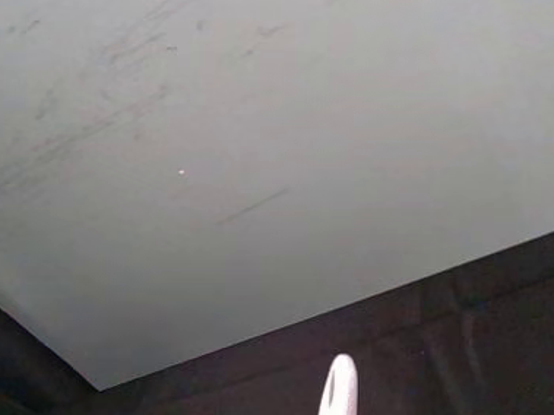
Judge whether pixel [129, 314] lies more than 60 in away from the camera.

No.

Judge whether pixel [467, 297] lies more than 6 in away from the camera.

Yes.

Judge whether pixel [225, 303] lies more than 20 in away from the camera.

Yes.

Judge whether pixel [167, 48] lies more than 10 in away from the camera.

Yes.

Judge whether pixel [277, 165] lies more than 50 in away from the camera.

No.

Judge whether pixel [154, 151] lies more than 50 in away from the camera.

No.

